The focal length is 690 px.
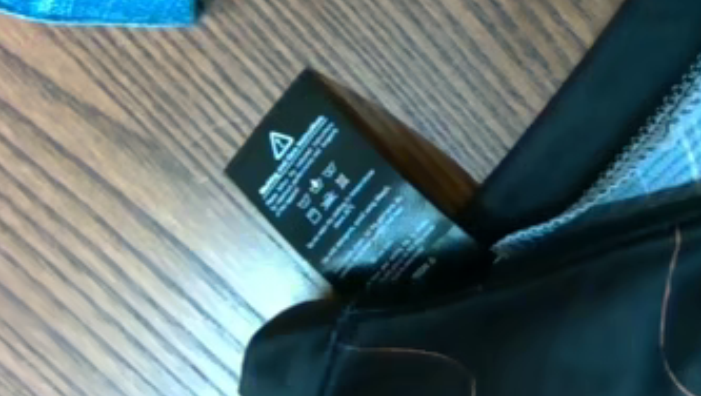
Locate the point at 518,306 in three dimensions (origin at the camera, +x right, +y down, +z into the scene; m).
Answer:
(0.032, 0.021, 0.128)

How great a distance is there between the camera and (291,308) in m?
0.151

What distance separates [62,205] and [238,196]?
0.045 m

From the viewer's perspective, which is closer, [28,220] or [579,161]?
[579,161]

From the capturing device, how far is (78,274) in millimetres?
175

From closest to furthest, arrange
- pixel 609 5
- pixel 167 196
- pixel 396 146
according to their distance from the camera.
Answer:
pixel 609 5 < pixel 396 146 < pixel 167 196

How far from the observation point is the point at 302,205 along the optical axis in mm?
147

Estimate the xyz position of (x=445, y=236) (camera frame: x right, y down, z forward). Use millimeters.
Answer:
(19, 8, 135)

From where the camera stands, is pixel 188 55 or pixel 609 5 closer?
pixel 609 5

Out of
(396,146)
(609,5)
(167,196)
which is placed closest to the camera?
(609,5)

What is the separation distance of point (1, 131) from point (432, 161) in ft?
0.332

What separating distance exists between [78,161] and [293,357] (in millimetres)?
69

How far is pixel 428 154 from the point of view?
0.137m

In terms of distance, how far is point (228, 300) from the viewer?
163mm

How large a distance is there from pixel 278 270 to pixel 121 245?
0.129 ft

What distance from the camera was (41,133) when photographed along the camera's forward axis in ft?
0.549

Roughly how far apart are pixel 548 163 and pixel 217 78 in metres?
0.070

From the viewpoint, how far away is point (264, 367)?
0.143 metres

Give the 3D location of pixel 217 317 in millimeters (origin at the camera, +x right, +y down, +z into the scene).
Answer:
(-30, 28, 165)

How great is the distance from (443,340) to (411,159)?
0.121 feet

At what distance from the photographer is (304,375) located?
140 millimetres

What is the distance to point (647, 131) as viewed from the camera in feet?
0.393

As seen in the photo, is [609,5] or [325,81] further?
[325,81]
